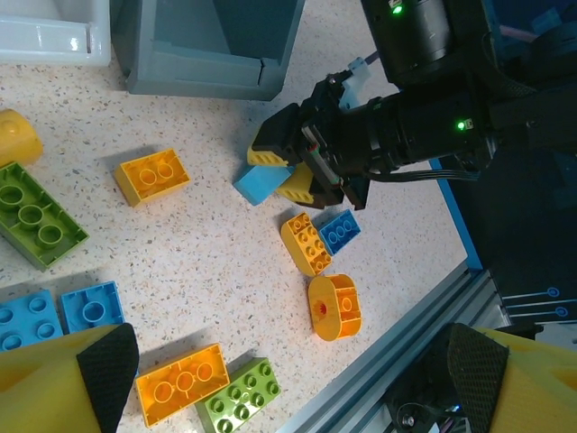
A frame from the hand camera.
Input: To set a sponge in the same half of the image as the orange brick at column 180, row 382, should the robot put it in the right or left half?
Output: left
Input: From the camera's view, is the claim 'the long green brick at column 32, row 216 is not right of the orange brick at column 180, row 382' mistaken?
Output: no
